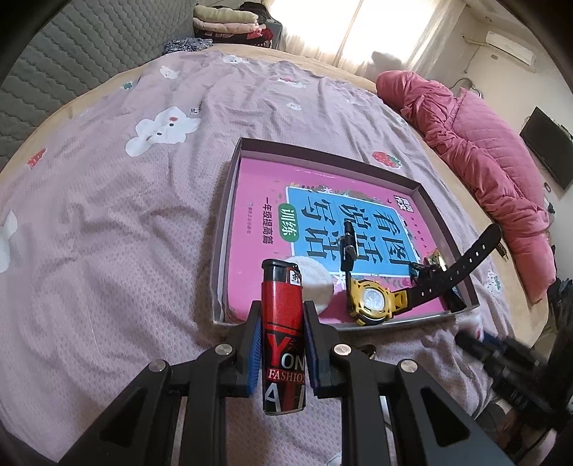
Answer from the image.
**Question:** From the camera, how far is the surface at 102,285?
**Answer:** 13cm

**Question:** camera to the surface at 230,176 distance pls
**Answer:** 21cm

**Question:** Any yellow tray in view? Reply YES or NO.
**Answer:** NO

